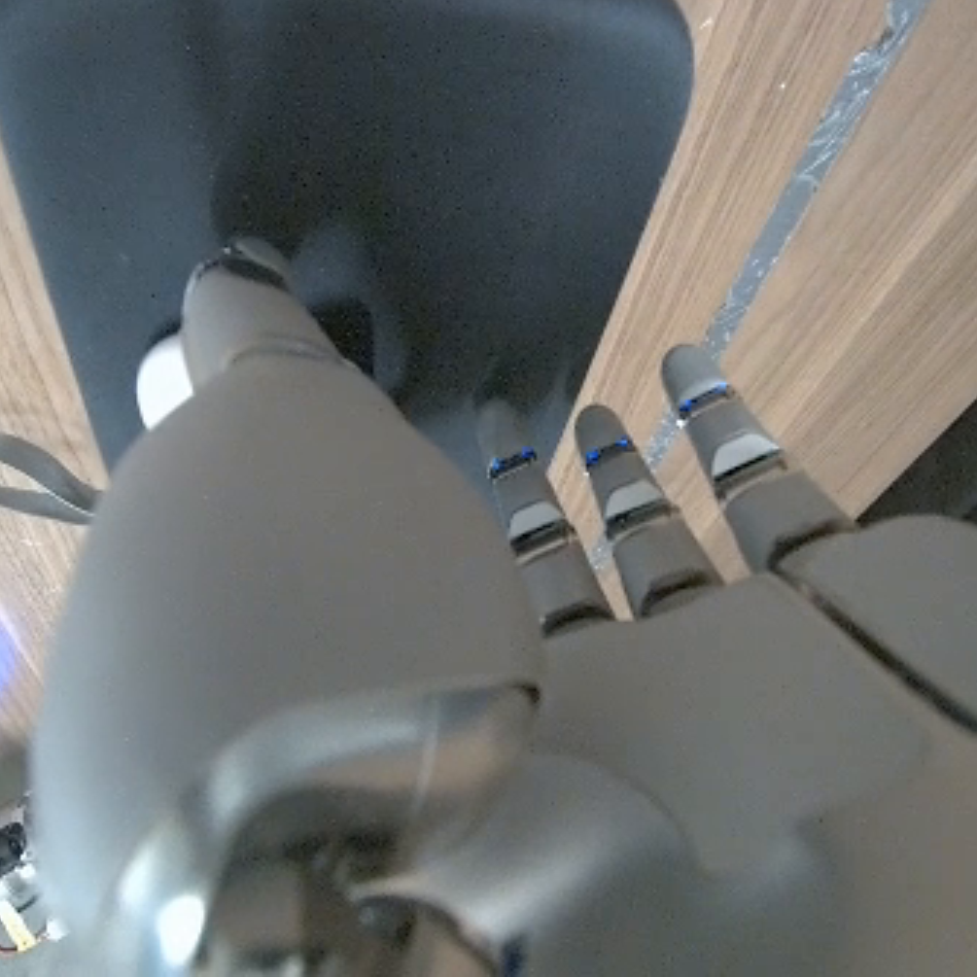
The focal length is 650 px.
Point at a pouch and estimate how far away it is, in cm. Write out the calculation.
Pixel: (403, 129)
Opposite edges: (18, 196), (654, 196)
Size in pixels = 654 - 18 = 636 px
Physical size: about 13.9 cm
Depth = focal length * physical size / size in pixels = 650 * 13.9 / 636 = 14.2 cm
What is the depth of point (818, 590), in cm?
7.2
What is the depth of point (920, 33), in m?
0.237
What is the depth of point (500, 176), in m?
0.147
